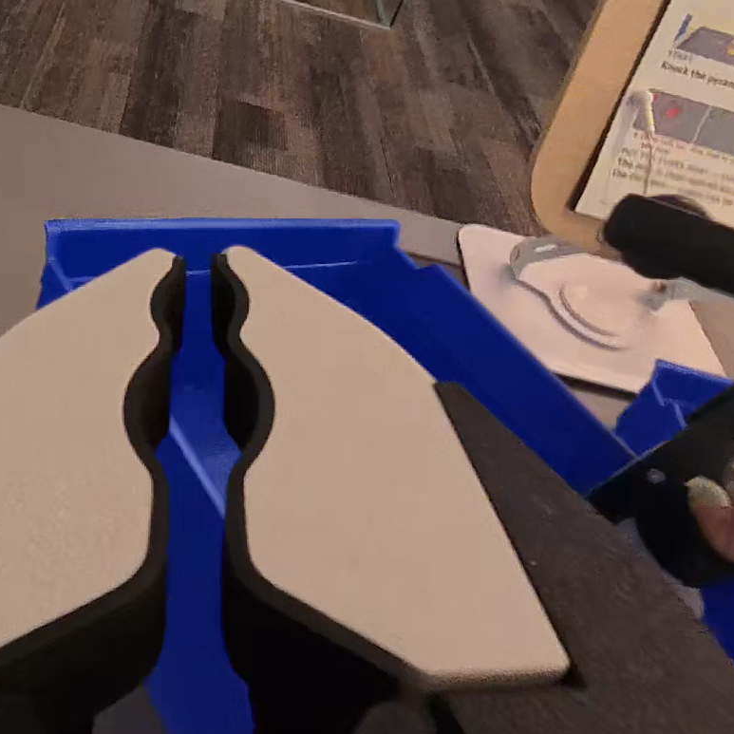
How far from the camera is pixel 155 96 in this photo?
6.522 feet

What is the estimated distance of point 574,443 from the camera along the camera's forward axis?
379mm

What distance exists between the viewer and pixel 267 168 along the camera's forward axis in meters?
1.96

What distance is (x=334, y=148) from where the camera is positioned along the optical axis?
7.058 ft

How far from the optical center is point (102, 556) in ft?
0.23
